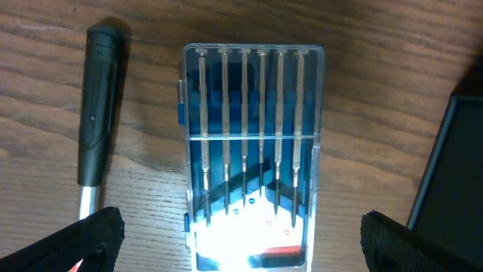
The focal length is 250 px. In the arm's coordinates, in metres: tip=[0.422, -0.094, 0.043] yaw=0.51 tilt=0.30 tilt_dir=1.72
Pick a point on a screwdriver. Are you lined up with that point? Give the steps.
Screwdriver: pixel (104, 44)
Going straight down, the gripper lands at: (233, 183)
Gap right in the image ≈ -0.063 m
Gap up in the image ≈ 0.072 m
Image right, in the arm's axes = (cos(yaw), sin(yaw)) = (cos(0.51), sin(0.51)) = (0.873, 0.488)
Image up, in the arm's axes = (-sin(yaw), cos(yaw)) = (-0.488, 0.873)
Move = gap right × image right + gap up × image up = -0.063 × (0.873, 0.488) + 0.072 × (-0.488, 0.873) = (-0.090, 0.032) m
Goal = tip + move = (0.422, -0.094) + (-0.090, 0.032) = (0.332, -0.062) m
Length of the move = √((-0.090)² + 0.032²) = 0.096 m
Lined up (within 0.02 m)? 0.096 ≥ 0.02, so no
